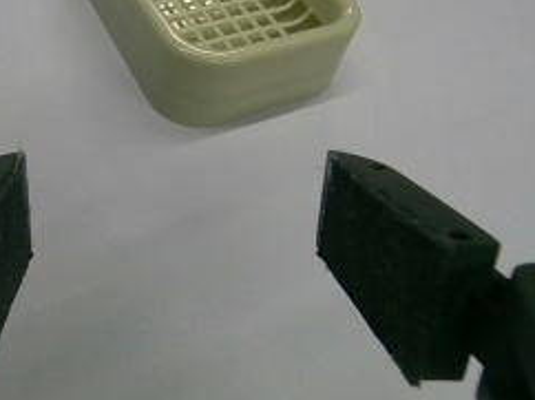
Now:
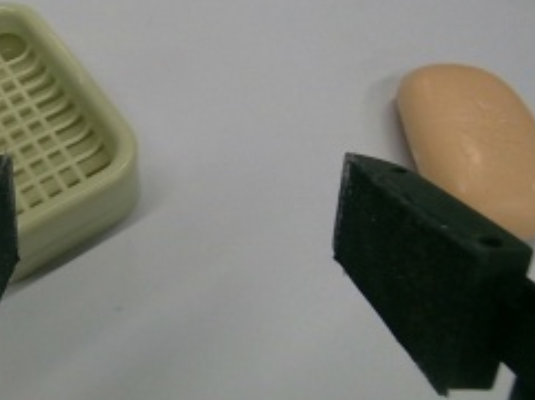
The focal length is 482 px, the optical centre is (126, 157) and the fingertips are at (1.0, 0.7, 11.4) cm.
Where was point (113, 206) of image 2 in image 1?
[314, 73]
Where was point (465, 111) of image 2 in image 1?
out of view
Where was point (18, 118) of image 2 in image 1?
out of view
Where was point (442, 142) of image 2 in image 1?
out of view
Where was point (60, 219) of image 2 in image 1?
[264, 66]
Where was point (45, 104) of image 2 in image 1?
out of view
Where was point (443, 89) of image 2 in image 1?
out of view
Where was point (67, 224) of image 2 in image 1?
[267, 76]
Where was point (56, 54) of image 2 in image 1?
out of view
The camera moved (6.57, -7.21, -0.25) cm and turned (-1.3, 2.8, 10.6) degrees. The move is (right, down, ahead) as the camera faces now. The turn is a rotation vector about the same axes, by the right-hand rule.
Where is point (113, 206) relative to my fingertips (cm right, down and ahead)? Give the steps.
In image 1: (314, 73)
Lens distortion: small
Corrected for the turn = (314, 73) rotated by (1.3, -2.8, -10.6) degrees = (269, 33)
Parallax in y = 33 − 206 = -173 px
Pixels from centre = 33 − 157 = -124 px
Depth = (focal length × move down − pixels from centre × move ahead) / parallax = (482 × (-7.21) − (-124) × (-0.25)) / (-173) = (-3475.22 − 31) / (-173) = -3506.22 / (-173) = 20.3 cm
Right of the camera = (x − centre x) × depth / focal length = (113 − 126) × 20.3 / 482 = -0.5 cm
Down from the camera = (y − centre y) × depth / focal length = (206 − 157) × 20.3 / 482 = 2.1 cm
Offset = (right, down, depth) − fingertips = (-0.5, 2.1, 20.3) − (1.0, 0.7, 11.4) = (-1.5, 1.4, 8.9) cm
Between the fingers? no
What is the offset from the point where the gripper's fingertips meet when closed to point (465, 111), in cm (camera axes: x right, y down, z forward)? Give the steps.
In image 1: out of view, so can't triangulate
Depth ≈ 21.3 cm
Right of the camera ≈ 15.2 cm
Down from the camera ≈ -2.0 cm
Offset = (right, down, depth) − fingertips = (15.2, -2.0, 21.3) − (1.0, 0.7, 11.4) = (14.2, -2.7, 9.9) cm
Between the fingers? no
